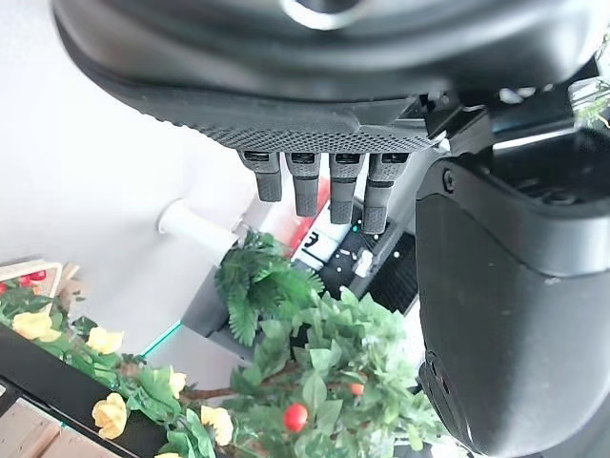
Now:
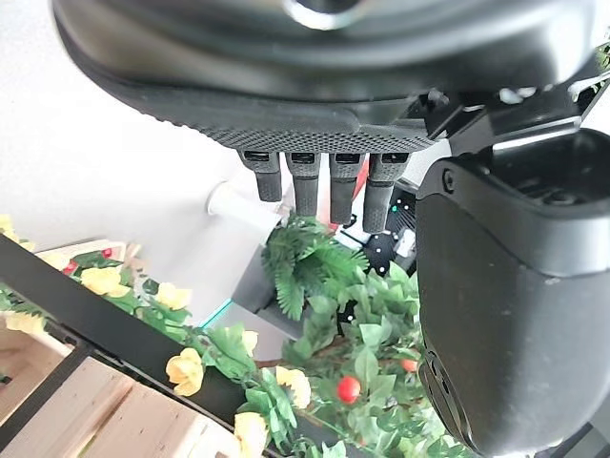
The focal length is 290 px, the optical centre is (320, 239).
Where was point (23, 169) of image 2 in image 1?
out of view
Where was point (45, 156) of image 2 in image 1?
out of view
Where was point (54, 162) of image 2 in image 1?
out of view
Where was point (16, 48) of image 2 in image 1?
out of view
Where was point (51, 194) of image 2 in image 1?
out of view
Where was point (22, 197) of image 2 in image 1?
out of view
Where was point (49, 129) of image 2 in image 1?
out of view
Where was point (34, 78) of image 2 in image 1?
out of view
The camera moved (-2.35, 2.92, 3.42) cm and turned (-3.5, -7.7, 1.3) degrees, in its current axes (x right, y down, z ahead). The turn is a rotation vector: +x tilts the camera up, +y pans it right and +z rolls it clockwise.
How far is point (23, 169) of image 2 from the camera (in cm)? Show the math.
Match in image 1: out of view, so can't triangulate
Depth by eye ≈ 76.4 cm
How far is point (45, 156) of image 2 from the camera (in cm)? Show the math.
Match in image 1: out of view, so can't triangulate
Depth by eye ≈ 80.4 cm
